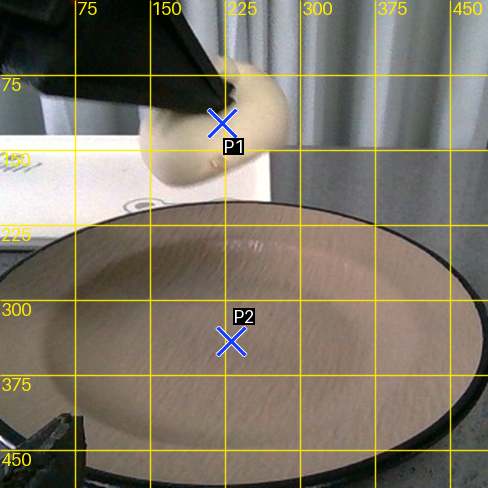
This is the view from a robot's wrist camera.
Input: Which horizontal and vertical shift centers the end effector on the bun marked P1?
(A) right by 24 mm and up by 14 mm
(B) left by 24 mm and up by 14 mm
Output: B
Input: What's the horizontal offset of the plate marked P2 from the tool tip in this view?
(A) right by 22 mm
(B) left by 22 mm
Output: B
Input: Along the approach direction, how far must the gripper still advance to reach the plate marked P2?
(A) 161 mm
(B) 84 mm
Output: A
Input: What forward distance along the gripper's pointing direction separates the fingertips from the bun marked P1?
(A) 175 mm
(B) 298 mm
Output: A
